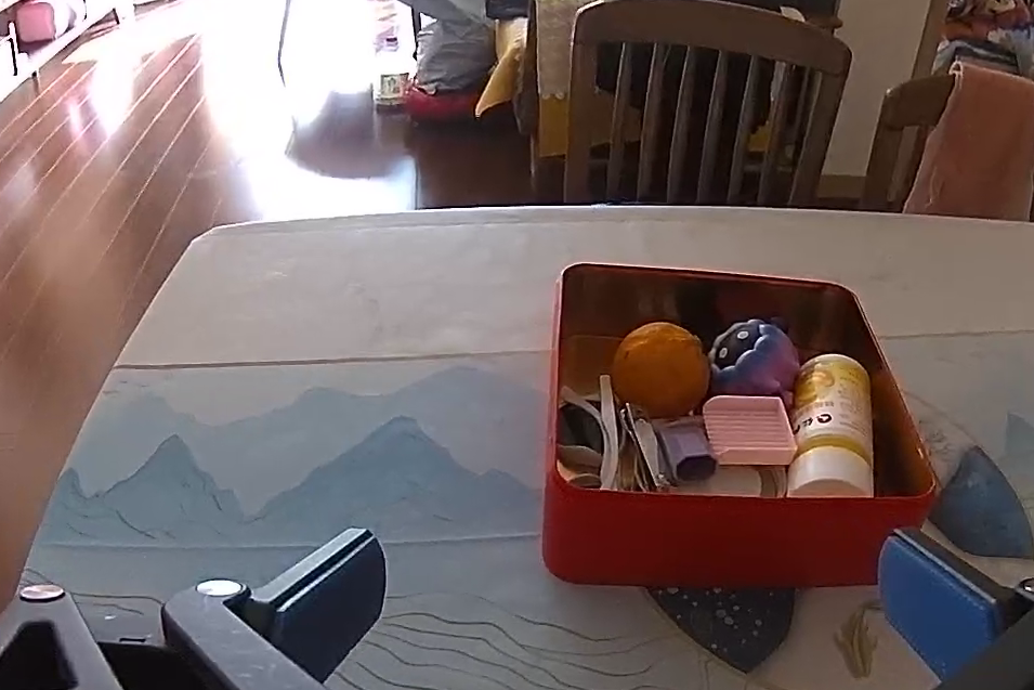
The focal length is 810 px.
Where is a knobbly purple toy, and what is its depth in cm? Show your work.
Pixel: (754, 356)
Endpoints: (709, 357), (799, 359)
Size in the image = sqrt((799 - 709)**2 + (359 - 357)**2) = 90 px
True size ~ 5.0 cm
Distance = focal length * true size / size in the image = 810 * 5.0 / 90 = 45.0 cm
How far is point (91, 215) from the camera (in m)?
1.981
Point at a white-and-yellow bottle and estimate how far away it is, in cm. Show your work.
Pixel: (833, 425)
Endpoints: (794, 425), (872, 425)
Size in the image = 872 - 794 = 78 px
True size ~ 4.1 cm
Distance = focal length * true size / size in the image = 810 * 4.1 / 78 = 42.6 cm
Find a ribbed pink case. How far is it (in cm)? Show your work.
Pixel: (751, 430)
Endpoints: (706, 431), (790, 431)
Size in the image = 790 - 706 = 84 px
True size ~ 4.4 cm
Distance = focal length * true size / size in the image = 810 * 4.4 / 84 = 42.4 cm
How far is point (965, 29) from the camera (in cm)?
319.4
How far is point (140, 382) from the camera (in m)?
0.432
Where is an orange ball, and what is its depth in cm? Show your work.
Pixel: (665, 373)
Endpoints: (610, 370), (708, 370)
Size in the image = 708 - 610 = 98 px
True size ~ 5.3 cm
Distance = focal length * true size / size in the image = 810 * 5.3 / 98 = 43.8 cm
